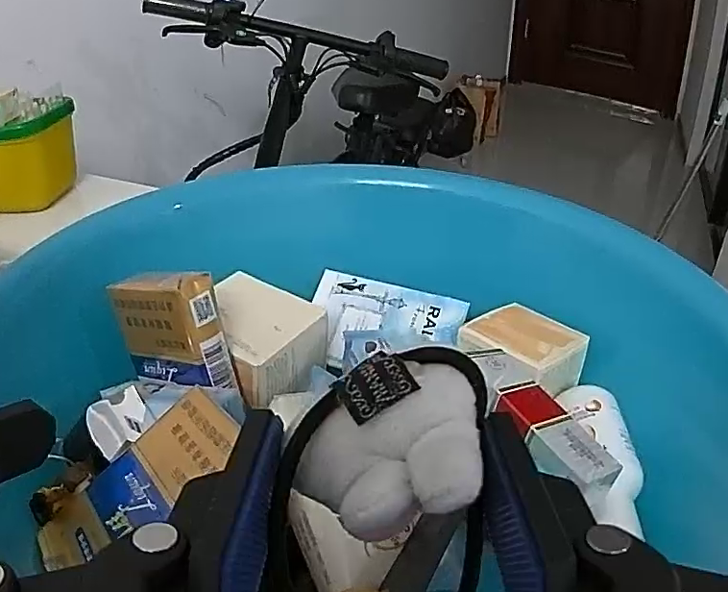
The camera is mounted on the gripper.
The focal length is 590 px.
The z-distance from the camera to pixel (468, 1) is 269 centimetres.
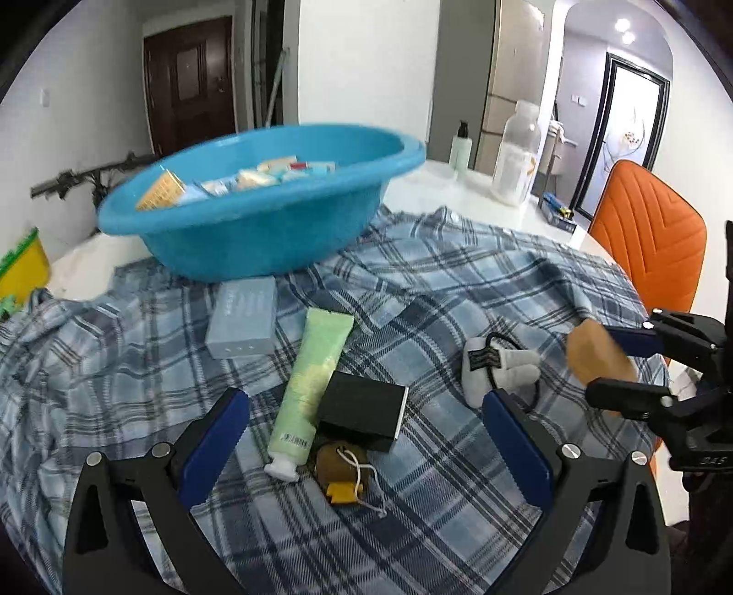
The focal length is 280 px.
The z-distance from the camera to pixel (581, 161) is 206 centimetres.
